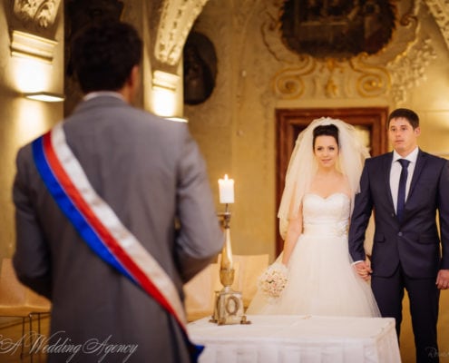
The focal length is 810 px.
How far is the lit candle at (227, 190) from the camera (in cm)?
431.6
